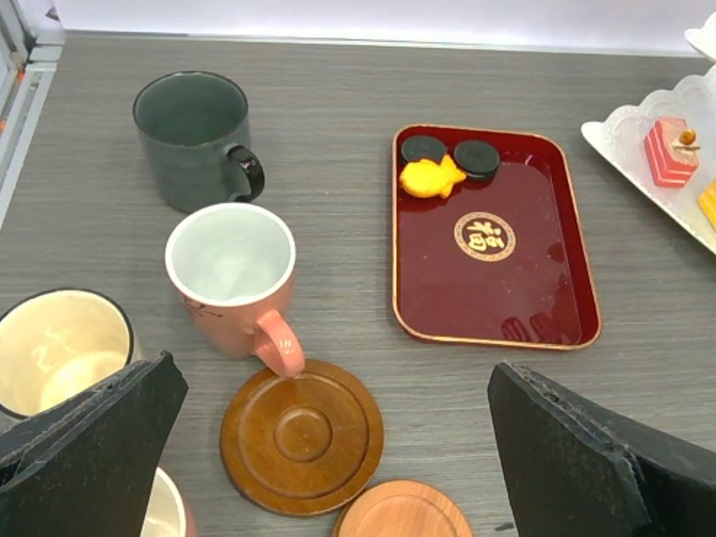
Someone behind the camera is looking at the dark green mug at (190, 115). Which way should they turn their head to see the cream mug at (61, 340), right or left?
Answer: left
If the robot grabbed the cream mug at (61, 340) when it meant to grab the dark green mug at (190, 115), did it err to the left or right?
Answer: left
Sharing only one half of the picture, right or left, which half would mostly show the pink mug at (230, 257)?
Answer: left
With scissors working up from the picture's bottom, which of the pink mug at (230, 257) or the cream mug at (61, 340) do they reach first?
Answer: the cream mug
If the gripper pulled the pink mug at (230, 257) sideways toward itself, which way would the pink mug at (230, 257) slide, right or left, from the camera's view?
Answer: right
